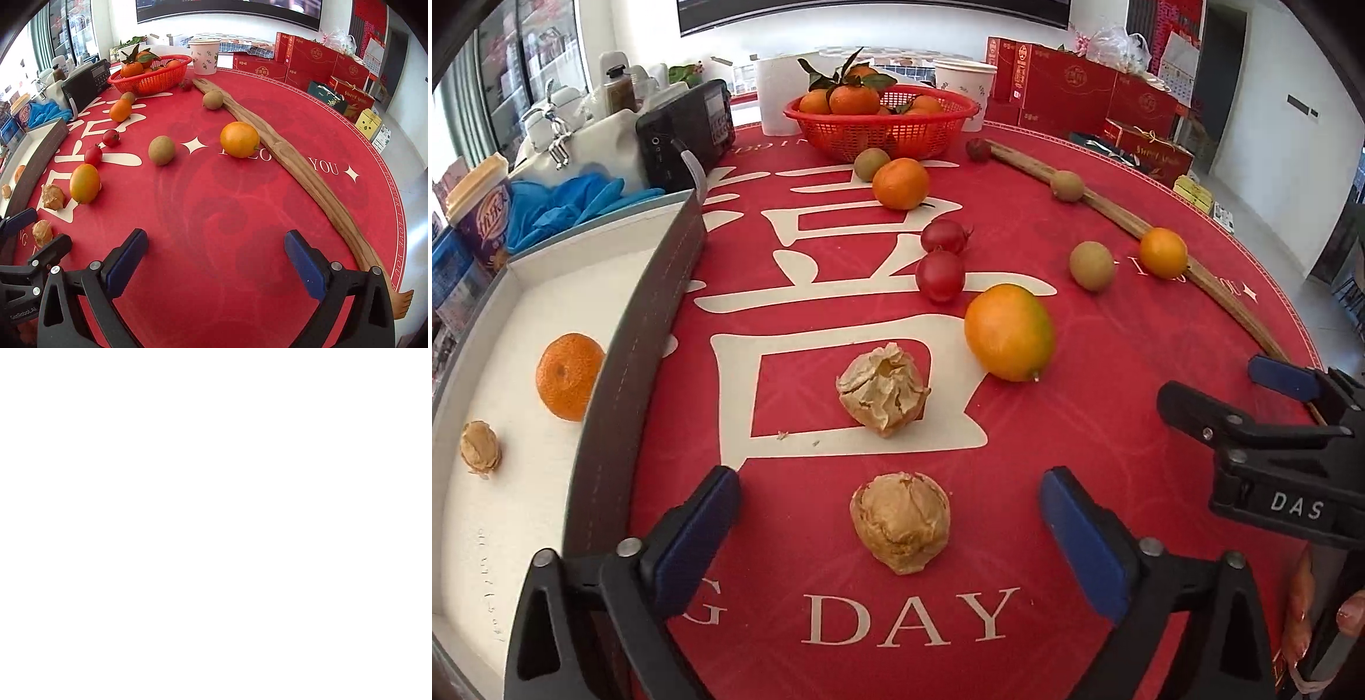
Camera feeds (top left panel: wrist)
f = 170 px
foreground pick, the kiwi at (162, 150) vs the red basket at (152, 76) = kiwi
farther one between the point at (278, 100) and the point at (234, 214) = point at (278, 100)
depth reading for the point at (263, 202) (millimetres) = 132
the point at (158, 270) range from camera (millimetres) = 99
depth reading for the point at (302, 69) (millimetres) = 921
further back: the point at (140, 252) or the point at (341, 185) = point at (341, 185)
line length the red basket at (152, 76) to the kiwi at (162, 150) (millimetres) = 165
